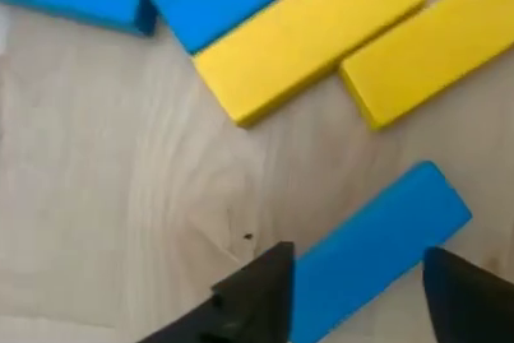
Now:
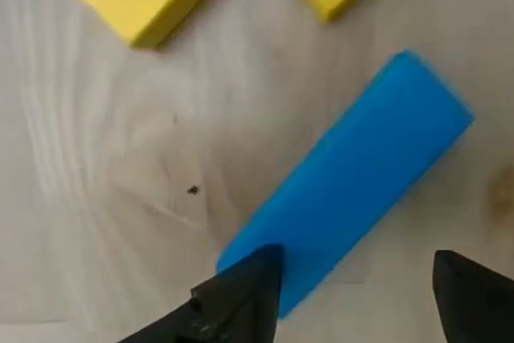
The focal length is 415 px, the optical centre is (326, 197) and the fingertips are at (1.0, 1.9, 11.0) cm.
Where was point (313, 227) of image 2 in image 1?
[341, 280]
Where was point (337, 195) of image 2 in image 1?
[364, 258]
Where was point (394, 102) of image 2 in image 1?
[416, 196]
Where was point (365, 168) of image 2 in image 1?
[388, 241]
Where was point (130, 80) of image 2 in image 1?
[222, 145]
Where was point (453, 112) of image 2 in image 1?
[458, 209]
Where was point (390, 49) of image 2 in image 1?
[417, 157]
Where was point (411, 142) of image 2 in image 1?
[424, 226]
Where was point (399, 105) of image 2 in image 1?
[420, 199]
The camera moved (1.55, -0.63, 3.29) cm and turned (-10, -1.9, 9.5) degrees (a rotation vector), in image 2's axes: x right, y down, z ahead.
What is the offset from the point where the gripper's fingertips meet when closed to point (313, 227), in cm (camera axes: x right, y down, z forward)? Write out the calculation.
Same point in image 1: (341, 280)
Lens distortion: small
Without the rotation = (341, 280) rotated by (10, 1.9, -9.5) degrees = (362, 202)
Parallax in x = 362 − 313 = 49 px
Pixels from centre = 362 − 326 = 36 px
Depth = (focal length × move right − pixels from centre × move ahead) / parallax = (415 × 1.55 − 36 × 3.29) / 49 = (643.25 − 118.44) / 49 = 524.81 / 49 = 10.7 cm
Right of the camera = (x − centre x) × depth / focal length = (313 − 326) × 10.7 / 415 = -0.3 cm
Down from the camera = (y − centre y) × depth / focal length = (227 − 197) × 10.7 / 415 = 0.8 cm
From the fingertips = (right, down, depth) − fingertips = (-0.3, 0.8, 10.7) − (1.0, 1.9, 11.0) = (-1.3, -1.1, -0.3) cm
Between the fingers? maybe
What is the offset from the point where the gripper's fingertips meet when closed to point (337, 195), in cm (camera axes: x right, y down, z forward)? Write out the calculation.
Same point in image 1: (364, 258)
Lens distortion: small
Without the rotation = (364, 258) rotated by (10, 1.9, -9.5) degrees = (381, 177)
Parallax in x = 381 − 337 = 44 px
Pixels from centre = 381 − 326 = 55 px
Depth = (focal length × move right − pixels from centre × move ahead) / parallax = (415 × 1.55 − 55 × 3.29) / 44 = (643.25 − 180.95) / 44 = 462.3 / 44 = 10.5 cm
Right of the camera = (x − centre x) × depth / focal length = (337 − 326) × 10.5 / 415 = 0.3 cm
Down from the camera = (y − centre y) × depth / focal length = (195 − 197) × 10.5 / 415 = -0.1 cm
From the fingertips = (right, down, depth) − fingertips = (0.3, -0.1, 10.5) − (1.0, 1.9, 11.0) = (-0.7, -2.0, -0.5) cm
Between the fingers? no
